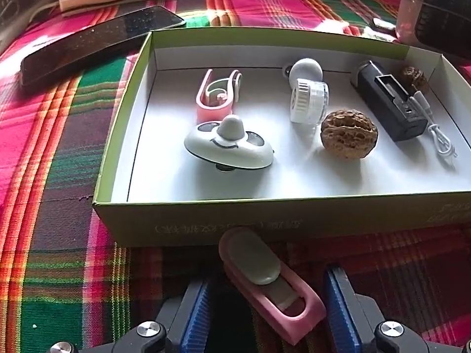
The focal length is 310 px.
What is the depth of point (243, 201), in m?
0.106
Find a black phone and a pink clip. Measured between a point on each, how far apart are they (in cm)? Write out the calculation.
Black phone: at (110, 39), depth ≈ 21.9 cm
Pink clip: at (264, 280), depth ≈ 10.7 cm
Offset across the image ≈ 21.8 cm
Depth offset = 21.9 − 10.7 = 11.2 cm
Total distance = √(offset across the image² + depth offset²) = √(21.8² + 11.2²) = 24.5 cm
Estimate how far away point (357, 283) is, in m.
0.133
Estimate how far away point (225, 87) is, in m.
0.179
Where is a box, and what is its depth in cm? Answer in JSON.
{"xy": [184, 190], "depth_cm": 14.8}
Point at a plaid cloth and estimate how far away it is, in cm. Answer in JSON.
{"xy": [11, 266], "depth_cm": 11.2}
